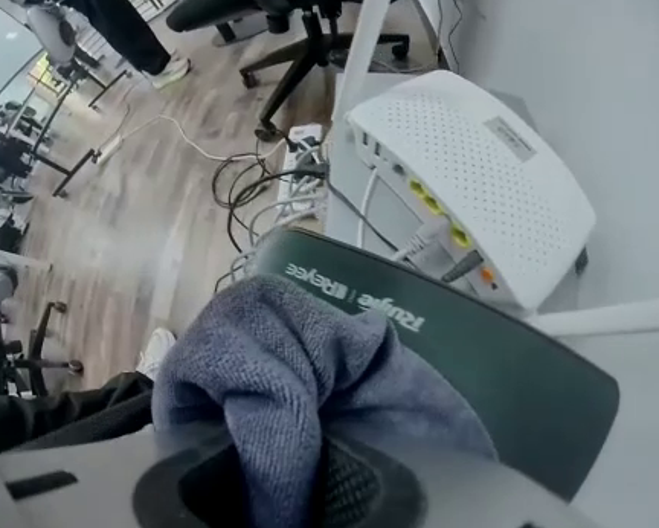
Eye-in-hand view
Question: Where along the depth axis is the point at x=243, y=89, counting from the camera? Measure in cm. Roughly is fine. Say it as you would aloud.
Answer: Eighty-seven centimetres

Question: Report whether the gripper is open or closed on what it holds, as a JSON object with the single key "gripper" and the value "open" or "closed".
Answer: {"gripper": "closed"}

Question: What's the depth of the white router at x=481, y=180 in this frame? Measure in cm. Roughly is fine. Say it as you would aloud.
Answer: Fourteen centimetres

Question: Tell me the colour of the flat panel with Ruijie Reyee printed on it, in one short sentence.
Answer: The panel is dark green.

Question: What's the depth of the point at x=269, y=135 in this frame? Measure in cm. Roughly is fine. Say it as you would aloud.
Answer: Seventy centimetres

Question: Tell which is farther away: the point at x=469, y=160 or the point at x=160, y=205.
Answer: The point at x=160, y=205

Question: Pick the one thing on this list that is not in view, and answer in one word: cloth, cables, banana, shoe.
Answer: Banana

